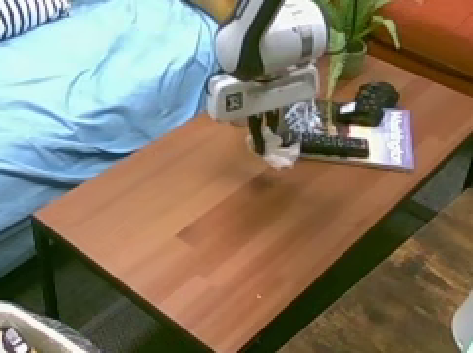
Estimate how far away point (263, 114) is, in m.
1.34
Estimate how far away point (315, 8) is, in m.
1.15
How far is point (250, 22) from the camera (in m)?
1.07
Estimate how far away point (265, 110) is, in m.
1.33
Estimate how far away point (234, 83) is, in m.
1.27
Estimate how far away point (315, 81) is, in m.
1.33
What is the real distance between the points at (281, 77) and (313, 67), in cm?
5.6
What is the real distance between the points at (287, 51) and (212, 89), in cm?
18.1
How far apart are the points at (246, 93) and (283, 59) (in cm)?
17.6
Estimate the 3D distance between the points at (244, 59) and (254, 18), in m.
0.07
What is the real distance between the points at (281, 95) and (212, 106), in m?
0.13
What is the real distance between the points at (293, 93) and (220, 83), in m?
0.14
